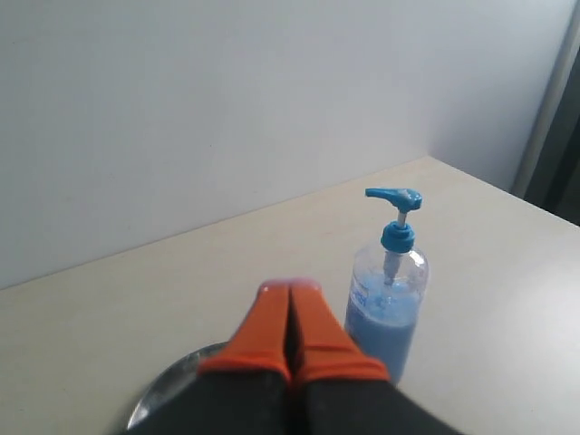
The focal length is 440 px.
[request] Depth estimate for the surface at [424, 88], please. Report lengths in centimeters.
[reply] 102.2 cm
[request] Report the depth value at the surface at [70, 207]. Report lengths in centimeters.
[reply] 67.2 cm
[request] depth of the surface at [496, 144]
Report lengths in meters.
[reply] 1.344 m
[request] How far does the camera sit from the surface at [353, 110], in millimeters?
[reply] 925 mm
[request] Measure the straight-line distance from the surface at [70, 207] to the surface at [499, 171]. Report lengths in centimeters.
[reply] 126.8 cm
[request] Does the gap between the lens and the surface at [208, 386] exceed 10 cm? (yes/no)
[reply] no
